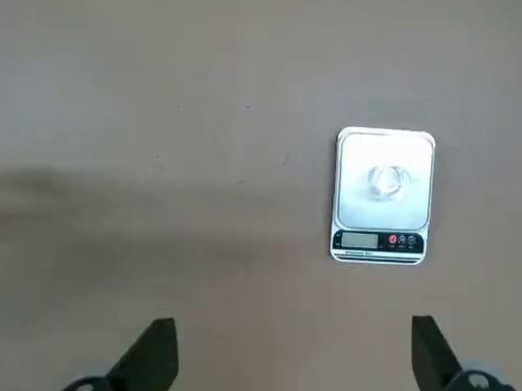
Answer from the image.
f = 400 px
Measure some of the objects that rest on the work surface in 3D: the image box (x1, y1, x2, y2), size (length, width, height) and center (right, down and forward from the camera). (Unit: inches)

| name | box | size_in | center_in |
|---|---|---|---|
| silver digital scale | [330, 127, 435, 265] | [7.9, 5.7, 1.3] | [7.1, 0.1, 22.9] |

